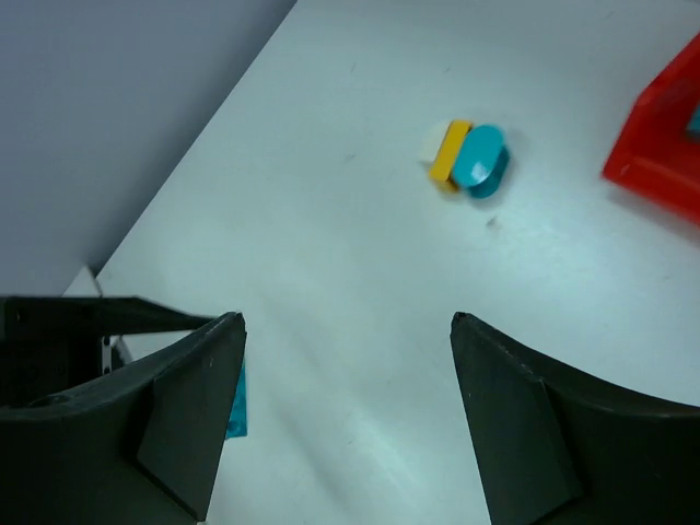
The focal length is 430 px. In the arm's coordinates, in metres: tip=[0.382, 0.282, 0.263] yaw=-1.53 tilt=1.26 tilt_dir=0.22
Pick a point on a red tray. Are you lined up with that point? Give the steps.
Red tray: at (654, 158)
Going straight down, the gripper lands at: (498, 379)
Offset right in the image ≈ 0.143 m
Offset up in the image ≈ 0.162 m
Image right, in the arm's axes = (cos(yaw), sin(yaw)) = (cos(-1.53), sin(-1.53)) = (0.041, -0.999)
Image up, in the arm's axes = (-sin(yaw), cos(yaw)) = (0.999, 0.041)
Move = offset right · image right + offset up · image up = 0.143 · (0.041, -0.999) + 0.162 · (0.999, 0.041) = (0.168, -0.136) m
Goal = tip + move = (0.382, 0.282) + (0.168, -0.136) = (0.550, 0.146) m
Distance to move = √(0.168² + (-0.136)²) = 0.216 m
Lined up (within 0.02 m)? 0.216 ≥ 0.02, so no
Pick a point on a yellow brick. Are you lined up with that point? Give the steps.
Yellow brick: at (457, 130)
Going straight down, the gripper lands at: (498, 379)
Offset right in the image ≈ -0.005 m
Offset up in the image ≈ 0.230 m
Image right, in the arm's axes = (cos(yaw), sin(yaw)) = (cos(-1.53), sin(-1.53)) = (0.041, -0.999)
Image up, in the arm's axes = (-sin(yaw), cos(yaw)) = (0.999, 0.041)
Move = offset right · image right + offset up · image up = -0.005 · (0.041, -0.999) + 0.230 · (0.999, 0.041) = (0.230, 0.014) m
Goal = tip + move = (0.382, 0.282) + (0.230, 0.014) = (0.612, 0.296) m
Distance to move = √(0.230² + 0.014²) = 0.230 m
Lined up (within 0.02 m)? 0.230 ≥ 0.02, so no
